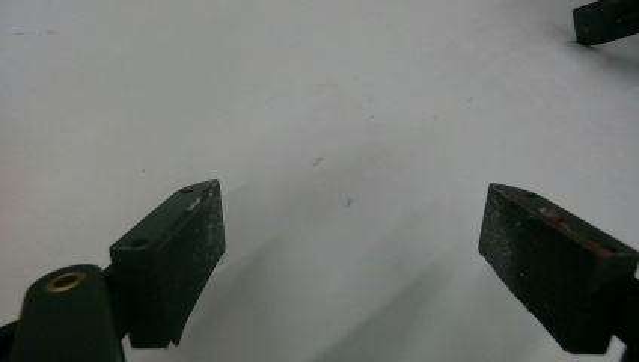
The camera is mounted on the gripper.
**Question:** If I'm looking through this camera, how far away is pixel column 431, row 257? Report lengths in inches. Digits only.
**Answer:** 4.6

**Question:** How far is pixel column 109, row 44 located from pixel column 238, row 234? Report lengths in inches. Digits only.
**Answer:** 4.9

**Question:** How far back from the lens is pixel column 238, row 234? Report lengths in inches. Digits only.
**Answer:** 4.6

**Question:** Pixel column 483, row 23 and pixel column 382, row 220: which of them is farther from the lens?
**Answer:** pixel column 483, row 23

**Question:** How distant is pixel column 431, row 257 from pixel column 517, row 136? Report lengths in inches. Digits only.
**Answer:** 3.1

